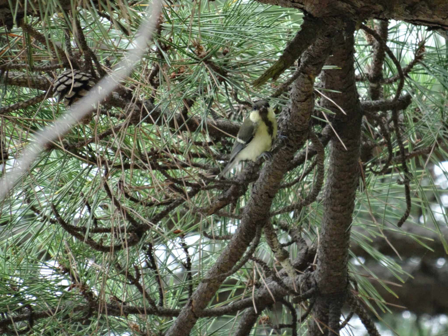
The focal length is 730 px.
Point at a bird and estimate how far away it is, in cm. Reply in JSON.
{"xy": [253, 135], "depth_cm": 107.9}
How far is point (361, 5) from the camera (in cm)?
72.2
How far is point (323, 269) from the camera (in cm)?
100.2
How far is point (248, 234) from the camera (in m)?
0.951
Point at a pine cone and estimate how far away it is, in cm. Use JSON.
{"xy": [76, 88], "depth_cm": 84.4}
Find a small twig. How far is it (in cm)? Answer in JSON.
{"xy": [403, 167], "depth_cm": 96.5}
